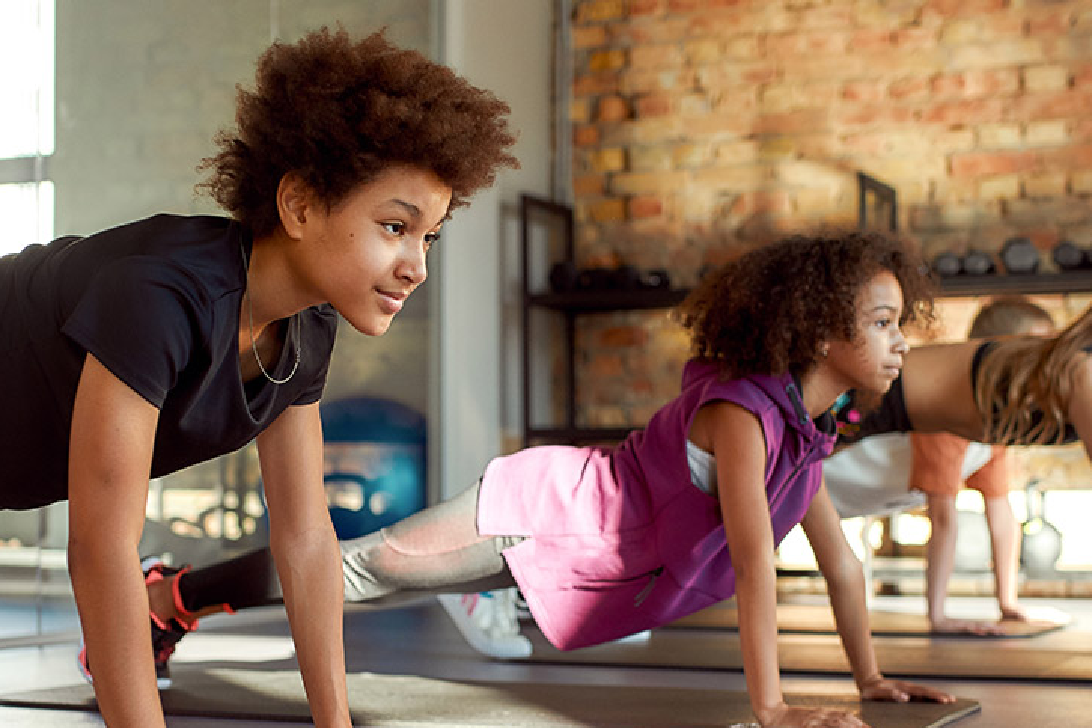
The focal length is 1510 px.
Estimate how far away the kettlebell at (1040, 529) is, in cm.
490.2
